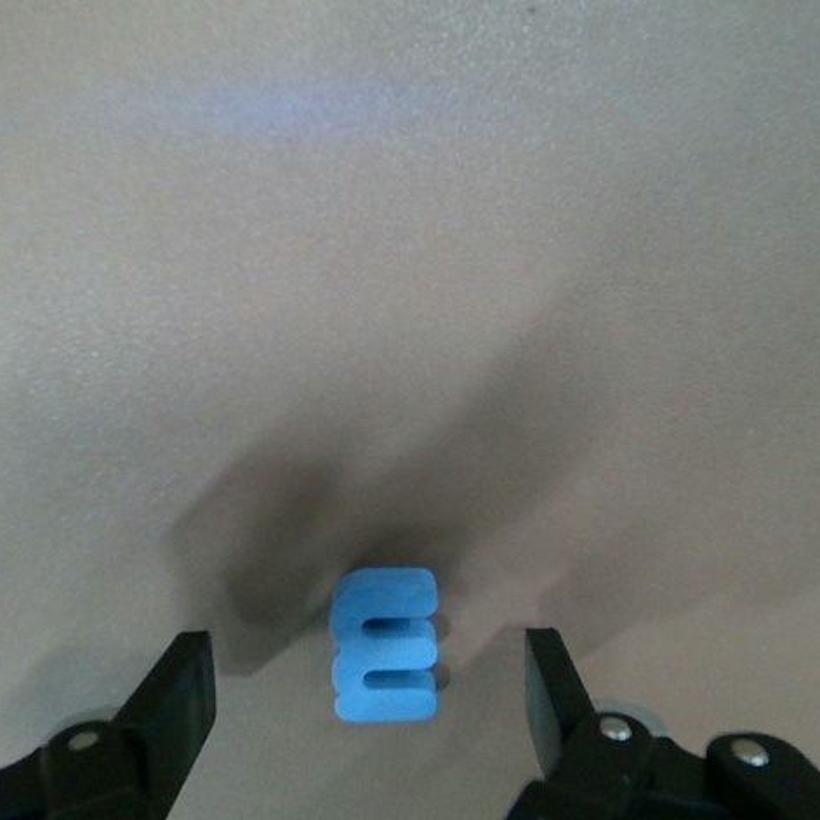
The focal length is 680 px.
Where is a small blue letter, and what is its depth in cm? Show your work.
Position in the image: (384, 643)
Edges: (383, 567), (383, 721)
Apparent size = 721 − 567 = 154 px
Physical size ≈ 3.6 cm
Depth = focal length × physical size / apparent size = 680 × 3.6 / 154 = 15.9 cm
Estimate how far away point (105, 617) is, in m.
0.157
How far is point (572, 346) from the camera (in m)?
0.139
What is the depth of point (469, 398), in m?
0.142
